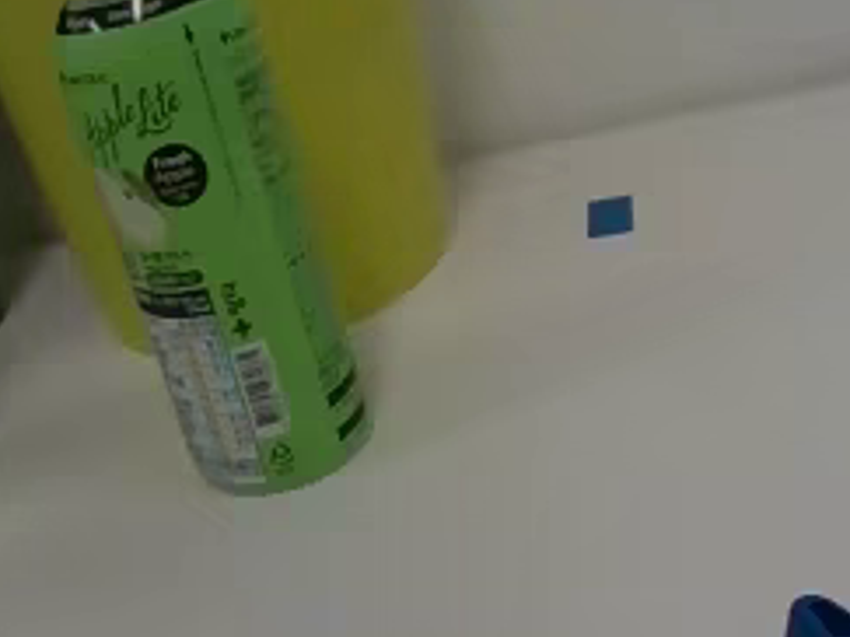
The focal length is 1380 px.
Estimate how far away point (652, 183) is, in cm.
59.9
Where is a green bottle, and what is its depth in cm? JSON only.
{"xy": [169, 92], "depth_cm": 39.8}
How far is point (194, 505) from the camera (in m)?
0.46
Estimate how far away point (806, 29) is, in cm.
64.6
